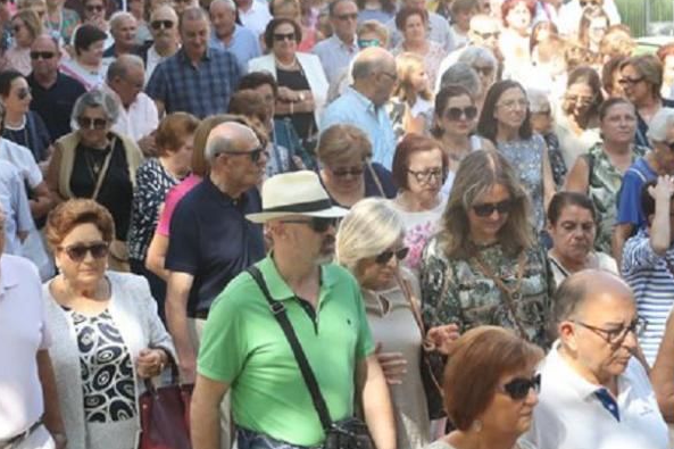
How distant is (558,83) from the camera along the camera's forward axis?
15421 mm

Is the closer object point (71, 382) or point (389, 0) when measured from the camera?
point (71, 382)

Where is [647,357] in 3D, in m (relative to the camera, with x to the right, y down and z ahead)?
(1.21, 0.52, 9.41)

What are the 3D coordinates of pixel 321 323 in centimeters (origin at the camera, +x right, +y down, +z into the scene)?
(-5, 30, 723)

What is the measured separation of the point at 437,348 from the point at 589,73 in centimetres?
527

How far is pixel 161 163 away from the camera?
10625 mm

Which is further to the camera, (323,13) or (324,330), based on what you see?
(323,13)

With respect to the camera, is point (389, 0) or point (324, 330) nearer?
point (324, 330)

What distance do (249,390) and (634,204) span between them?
369 cm

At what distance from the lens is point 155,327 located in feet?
26.6

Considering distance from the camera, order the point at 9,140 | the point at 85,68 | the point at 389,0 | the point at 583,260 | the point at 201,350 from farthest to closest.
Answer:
the point at 389,0
the point at 85,68
the point at 9,140
the point at 583,260
the point at 201,350

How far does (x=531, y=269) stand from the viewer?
8.33 metres

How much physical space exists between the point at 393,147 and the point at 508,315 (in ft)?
14.8

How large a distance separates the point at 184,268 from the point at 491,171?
1.32m

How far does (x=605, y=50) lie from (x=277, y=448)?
903 centimetres

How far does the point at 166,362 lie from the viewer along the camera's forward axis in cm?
801

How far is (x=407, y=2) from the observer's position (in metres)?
17.3

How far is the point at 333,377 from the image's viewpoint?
23.6 ft

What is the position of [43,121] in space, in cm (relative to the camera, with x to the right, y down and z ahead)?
(-178, -63, 1452)

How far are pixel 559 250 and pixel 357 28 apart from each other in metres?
8.34

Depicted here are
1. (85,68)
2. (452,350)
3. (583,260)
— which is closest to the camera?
(452,350)

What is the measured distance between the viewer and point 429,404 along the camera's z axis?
26.5 feet

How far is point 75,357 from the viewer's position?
8007mm
